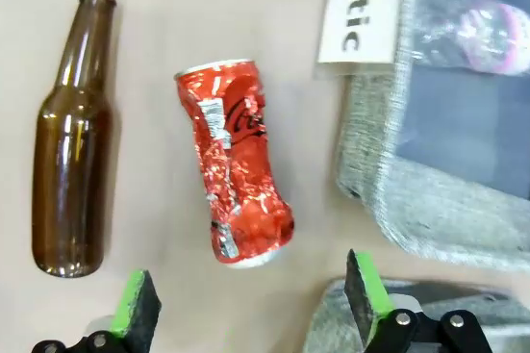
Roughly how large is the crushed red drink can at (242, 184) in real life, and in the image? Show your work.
Actual size ≈ 12.1 cm
Opposite edges: (215, 62), (260, 265)
Apparent size = √((260 − 215)² + (265 − 62)²) = 208 px
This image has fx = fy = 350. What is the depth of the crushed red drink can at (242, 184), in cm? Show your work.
Depth = focal length × actual size ÷ apparent size = 350 × 12.1 ÷ 208 = 20.4 cm
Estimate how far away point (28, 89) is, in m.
0.234
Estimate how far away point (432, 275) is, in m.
0.256
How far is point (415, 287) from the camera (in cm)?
25.0
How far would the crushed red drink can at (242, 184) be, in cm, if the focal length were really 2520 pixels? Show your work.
Depth = focal length × actual size ÷ apparent size = 2520 × 12.1 ÷ 208 = 146.6 cm
